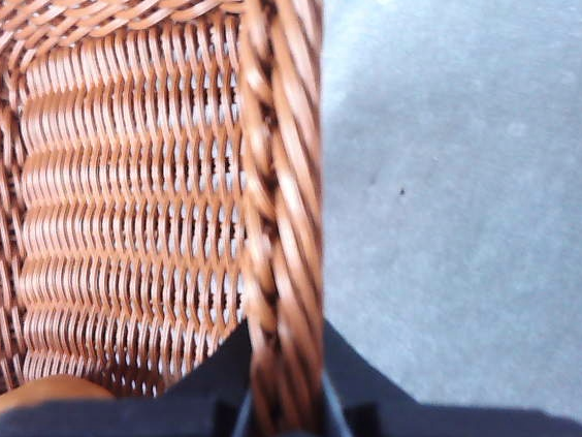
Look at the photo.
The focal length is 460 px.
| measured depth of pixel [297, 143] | 84 millimeters |
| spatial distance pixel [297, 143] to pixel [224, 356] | 45 millimeters |
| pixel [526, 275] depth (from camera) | 289 millimeters |
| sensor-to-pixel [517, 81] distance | 326 millimeters |
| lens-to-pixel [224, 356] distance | 94 millimeters |
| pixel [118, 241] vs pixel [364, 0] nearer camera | pixel [118, 241] |
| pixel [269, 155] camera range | 89 millimeters |
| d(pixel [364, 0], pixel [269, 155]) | 364 millimeters |
